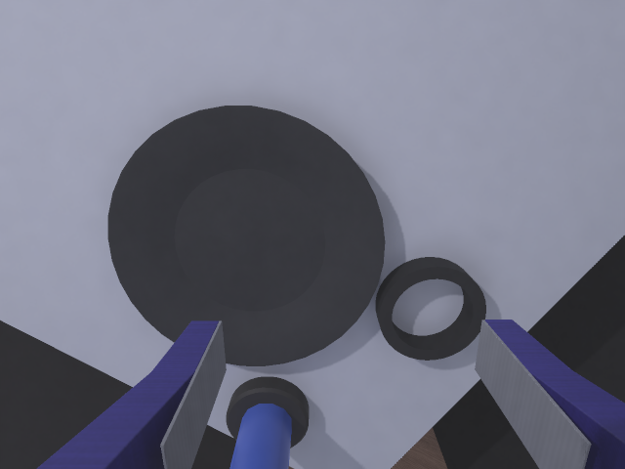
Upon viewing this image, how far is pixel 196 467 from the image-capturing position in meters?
0.673

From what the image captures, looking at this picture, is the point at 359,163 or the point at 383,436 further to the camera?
the point at 383,436

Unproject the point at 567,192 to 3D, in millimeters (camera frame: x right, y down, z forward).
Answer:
(231, -37, 326)

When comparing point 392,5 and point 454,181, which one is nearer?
point 392,5

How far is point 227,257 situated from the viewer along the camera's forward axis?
34.6 cm

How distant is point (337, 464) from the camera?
1.420ft

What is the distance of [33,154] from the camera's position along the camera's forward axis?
1.054ft

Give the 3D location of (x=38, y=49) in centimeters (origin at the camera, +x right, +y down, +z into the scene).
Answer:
(-22.3, -15.1, 29.4)

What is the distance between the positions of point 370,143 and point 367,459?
366 millimetres

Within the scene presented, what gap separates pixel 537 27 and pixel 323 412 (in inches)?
16.49

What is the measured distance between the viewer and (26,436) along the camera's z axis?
22.03 inches

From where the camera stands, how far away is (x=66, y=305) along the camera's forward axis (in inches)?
14.52

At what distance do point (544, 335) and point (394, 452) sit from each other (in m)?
0.365

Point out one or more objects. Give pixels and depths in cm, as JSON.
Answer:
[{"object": "plate", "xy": [247, 233], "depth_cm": 33.8}]

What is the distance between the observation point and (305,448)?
1.396ft

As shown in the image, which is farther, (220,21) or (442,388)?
(442,388)

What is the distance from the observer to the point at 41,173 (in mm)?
326

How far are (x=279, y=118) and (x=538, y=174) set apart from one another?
0.233 metres
